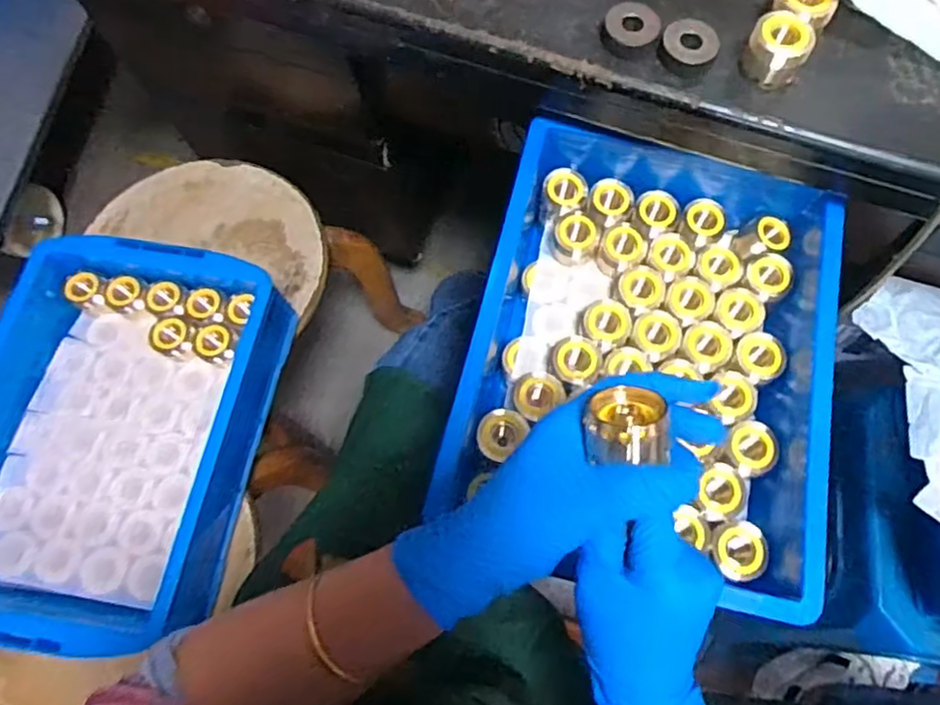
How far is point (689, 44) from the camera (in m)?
0.464
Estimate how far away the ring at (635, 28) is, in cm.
47.4
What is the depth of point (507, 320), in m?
0.477
